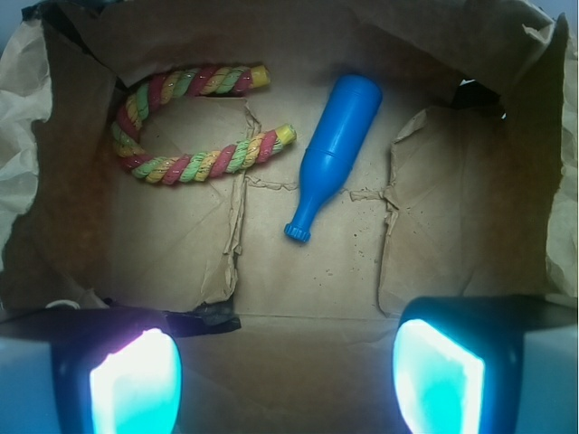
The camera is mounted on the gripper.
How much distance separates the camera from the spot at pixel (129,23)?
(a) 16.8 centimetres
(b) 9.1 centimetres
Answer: a
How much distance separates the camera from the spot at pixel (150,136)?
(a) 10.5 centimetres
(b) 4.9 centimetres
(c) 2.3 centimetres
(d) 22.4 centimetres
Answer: d
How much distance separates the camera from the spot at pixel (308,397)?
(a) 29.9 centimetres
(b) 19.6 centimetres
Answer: b
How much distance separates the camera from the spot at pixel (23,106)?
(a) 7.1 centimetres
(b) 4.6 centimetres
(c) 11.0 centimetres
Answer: c
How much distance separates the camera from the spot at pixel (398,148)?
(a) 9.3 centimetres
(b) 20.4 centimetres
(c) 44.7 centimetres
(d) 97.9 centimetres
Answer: b
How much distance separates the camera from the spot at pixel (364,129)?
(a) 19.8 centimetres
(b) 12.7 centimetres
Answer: a
